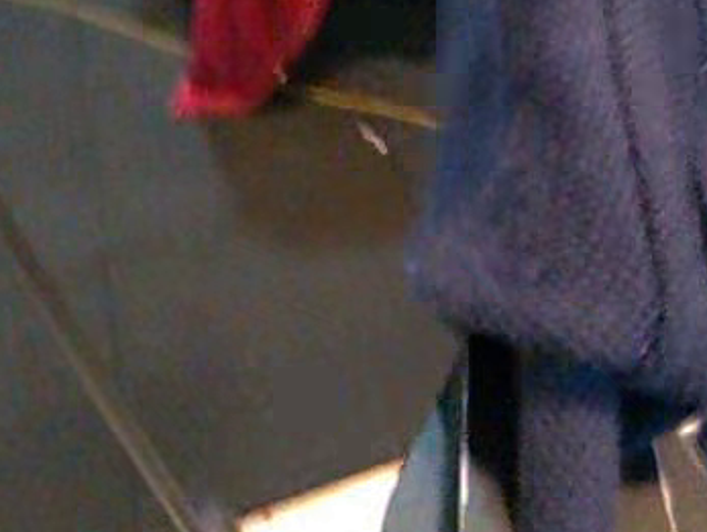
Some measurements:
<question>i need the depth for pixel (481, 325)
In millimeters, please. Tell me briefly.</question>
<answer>Pixel (481, 325) appears at a camera distance of 71 millimeters.</answer>
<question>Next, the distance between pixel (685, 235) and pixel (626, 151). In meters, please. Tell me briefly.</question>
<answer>Pixel (685, 235) and pixel (626, 151) are 0.009 meters apart.</answer>
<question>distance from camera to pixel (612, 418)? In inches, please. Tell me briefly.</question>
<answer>From the viewpoint of this photo, pixel (612, 418) is 2.7 inches away.</answer>
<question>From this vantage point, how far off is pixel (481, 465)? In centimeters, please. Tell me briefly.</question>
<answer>The camera sees pixel (481, 465) at a depth of 7.1 centimeters.</answer>
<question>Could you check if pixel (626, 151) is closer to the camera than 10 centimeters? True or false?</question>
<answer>true</answer>
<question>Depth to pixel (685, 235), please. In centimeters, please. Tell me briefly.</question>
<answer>The camera is separated from pixel (685, 235) by 6.6 centimeters.</answer>
